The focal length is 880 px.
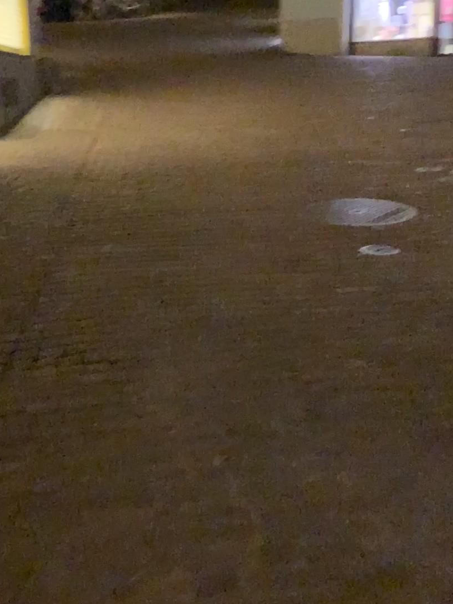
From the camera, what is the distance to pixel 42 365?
11.2 ft

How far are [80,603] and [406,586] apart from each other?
78 cm

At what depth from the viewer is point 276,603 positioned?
204 cm

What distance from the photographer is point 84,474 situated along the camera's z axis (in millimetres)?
2614

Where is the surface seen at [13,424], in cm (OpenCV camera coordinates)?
(-72, 41, 294)

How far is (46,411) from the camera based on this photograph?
119 inches

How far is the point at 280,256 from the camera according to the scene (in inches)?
187

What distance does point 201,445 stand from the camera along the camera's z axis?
9.12 feet

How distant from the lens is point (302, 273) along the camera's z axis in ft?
14.6

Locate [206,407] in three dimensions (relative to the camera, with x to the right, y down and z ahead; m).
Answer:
(-0.07, 0.36, 3.03)

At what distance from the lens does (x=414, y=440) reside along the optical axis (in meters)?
2.81

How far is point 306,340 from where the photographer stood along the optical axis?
361 centimetres

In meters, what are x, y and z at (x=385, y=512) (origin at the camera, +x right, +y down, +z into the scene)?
(0.44, 0.58, 2.42)
